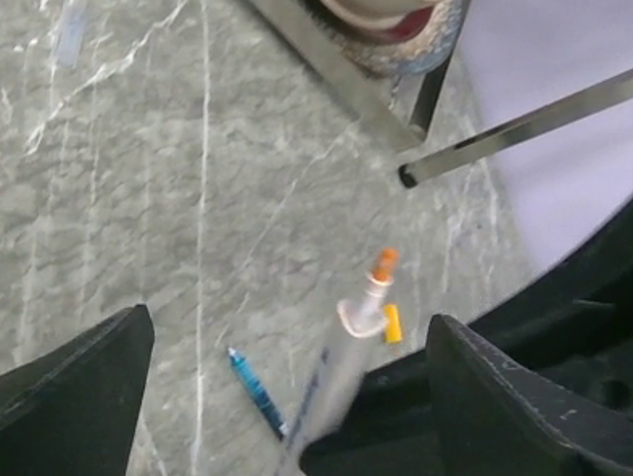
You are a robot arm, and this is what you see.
<question>What's the 3D distance the spot at x=158, y=137 to the spot at x=119, y=52? Round it.</question>
<answer>Approximately 0.06 metres.</answer>
<question>Would the spot at x=580, y=44 be farther from the viewpoint than the spot at x=119, y=52? Answer yes or no.</question>
<answer>Yes</answer>
<question>Tell me the distance from the viewpoint to the spot at x=218, y=116. Round it.</question>
<answer>0.44 metres, roughly.</answer>
<question>Depth to the spot at x=395, y=116, please. Round it.</question>
<answer>It's about 0.53 metres away.</answer>
<question>Give me the direct distance from the spot at x=395, y=116 to the spot at x=47, y=346. Round it.</question>
<answer>The distance is about 0.33 metres.</answer>
<question>I want to know how far the spot at x=82, y=63 is from the camera. Round it.</question>
<answer>I'd say 0.37 metres.</answer>
<question>Distance from the spot at x=82, y=63 to the spot at x=580, y=44? Round it.</question>
<answer>The distance is about 0.55 metres.</answer>
